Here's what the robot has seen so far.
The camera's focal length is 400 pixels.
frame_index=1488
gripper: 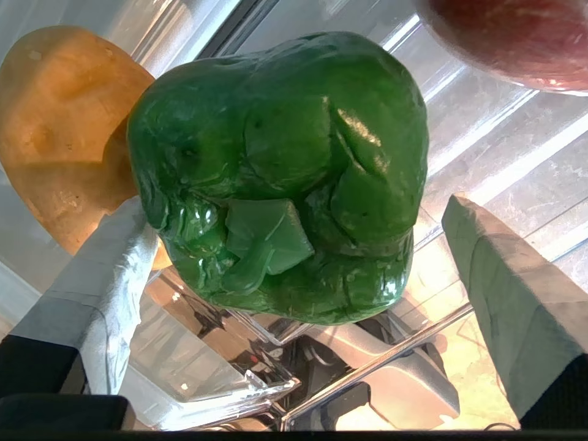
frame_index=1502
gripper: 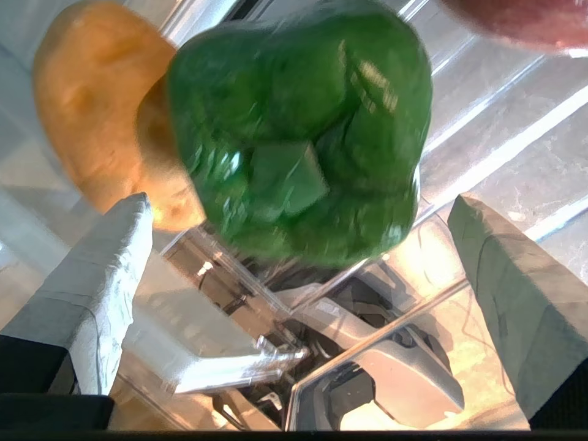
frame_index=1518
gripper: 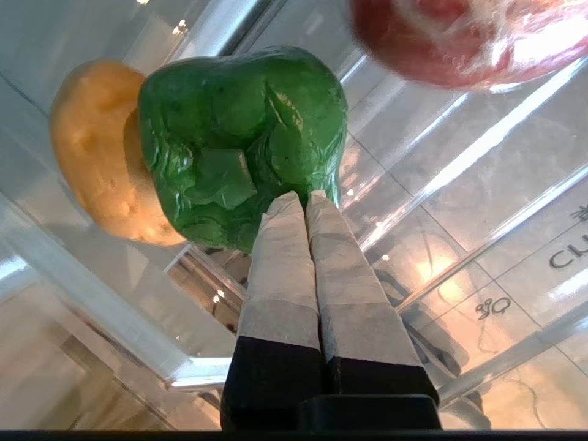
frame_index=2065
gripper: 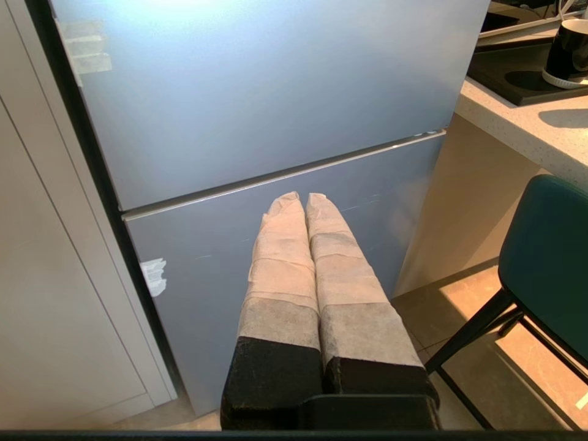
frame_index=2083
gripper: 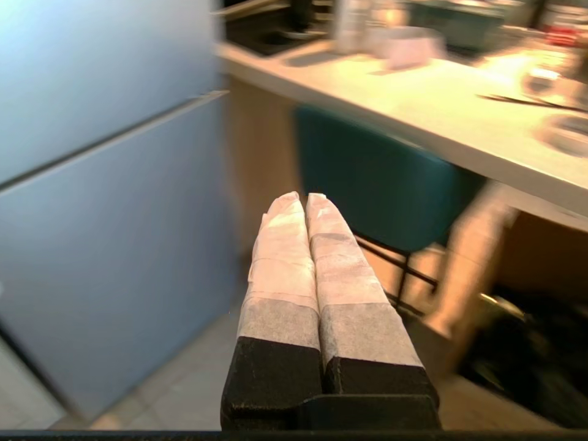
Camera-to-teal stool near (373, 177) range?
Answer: 784 mm
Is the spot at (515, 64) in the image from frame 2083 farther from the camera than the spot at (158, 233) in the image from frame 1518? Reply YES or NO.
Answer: YES
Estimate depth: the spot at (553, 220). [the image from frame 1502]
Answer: 1064 mm
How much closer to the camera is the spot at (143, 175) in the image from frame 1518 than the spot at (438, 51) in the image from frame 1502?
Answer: 746 mm
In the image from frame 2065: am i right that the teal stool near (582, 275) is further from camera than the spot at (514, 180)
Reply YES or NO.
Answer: NO
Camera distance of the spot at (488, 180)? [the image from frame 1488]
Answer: 1023 mm
